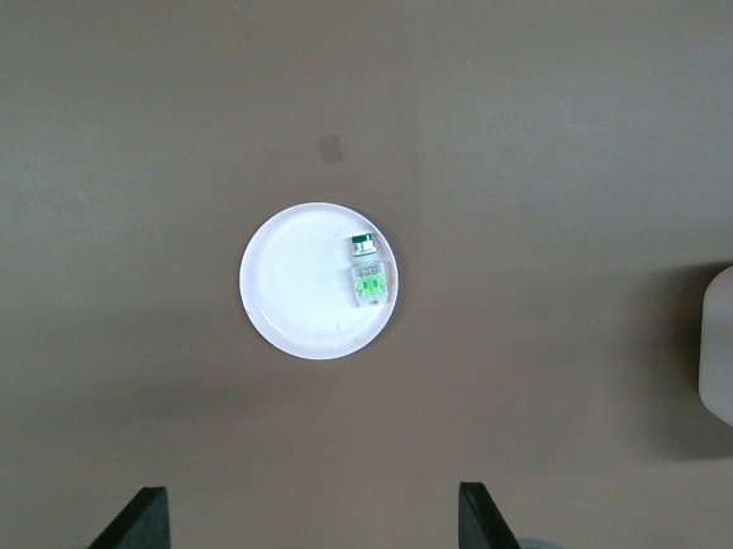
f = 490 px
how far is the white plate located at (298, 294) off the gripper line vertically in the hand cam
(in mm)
up by 43
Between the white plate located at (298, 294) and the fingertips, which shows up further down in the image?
The fingertips.
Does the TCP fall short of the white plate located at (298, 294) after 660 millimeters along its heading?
No.
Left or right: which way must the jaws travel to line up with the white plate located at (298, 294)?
left
